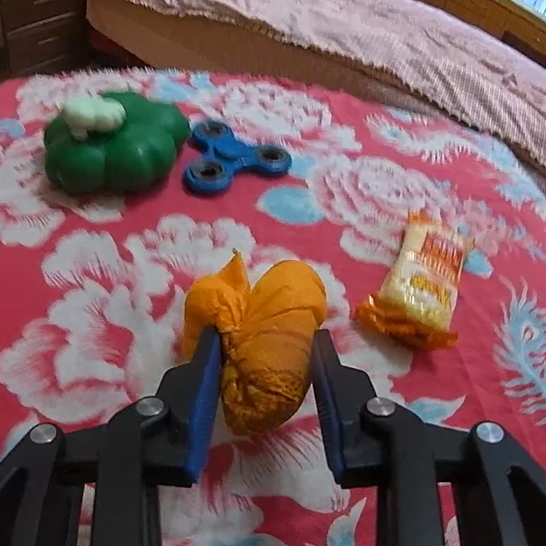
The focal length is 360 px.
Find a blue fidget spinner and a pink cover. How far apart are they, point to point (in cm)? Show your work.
Blue fidget spinner: at (237, 165), depth ≈ 22.0 cm
Pink cover: at (335, 8), depth ≈ 86.8 cm
Offset in the image plane ≈ 65.8 cm
Depth offset = 86.8 - 22.0 = 64.8 cm
Straight-line distance = sqrt(offset in the image plane^2 + depth offset^2) = sqrt(65.8^2 + 64.8^2) = 92.4 cm
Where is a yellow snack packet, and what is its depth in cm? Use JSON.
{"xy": [423, 283], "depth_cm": 16.6}
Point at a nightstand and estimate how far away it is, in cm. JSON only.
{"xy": [36, 17], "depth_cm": 102.0}
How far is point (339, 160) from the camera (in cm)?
25.9
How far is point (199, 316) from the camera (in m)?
0.12
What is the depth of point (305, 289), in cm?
12.0
